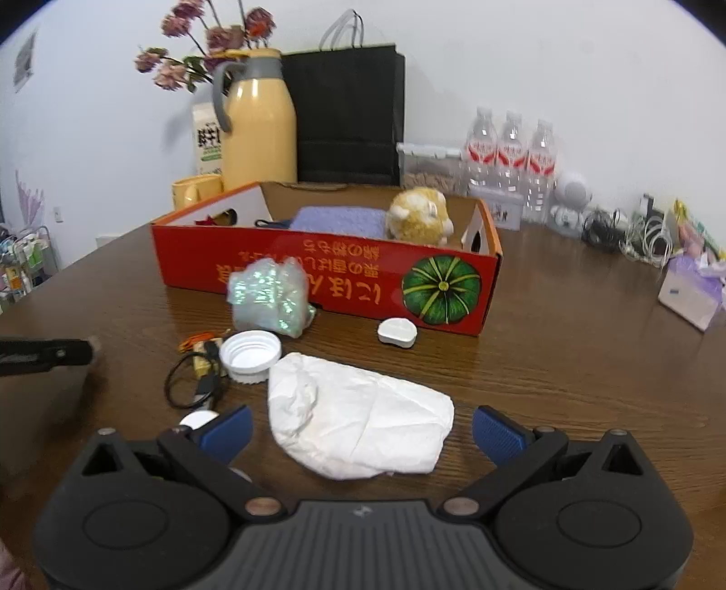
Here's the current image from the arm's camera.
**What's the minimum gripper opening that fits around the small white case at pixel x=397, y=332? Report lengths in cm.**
2.9 cm

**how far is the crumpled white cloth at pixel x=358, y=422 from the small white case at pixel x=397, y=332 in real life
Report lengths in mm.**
88 mm

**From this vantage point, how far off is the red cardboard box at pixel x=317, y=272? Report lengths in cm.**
26.2 cm

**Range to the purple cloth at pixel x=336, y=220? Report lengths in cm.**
31.7 cm

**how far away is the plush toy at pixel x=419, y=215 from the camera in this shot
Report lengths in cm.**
27.6 cm

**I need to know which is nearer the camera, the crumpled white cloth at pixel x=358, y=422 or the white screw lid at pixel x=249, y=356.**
the crumpled white cloth

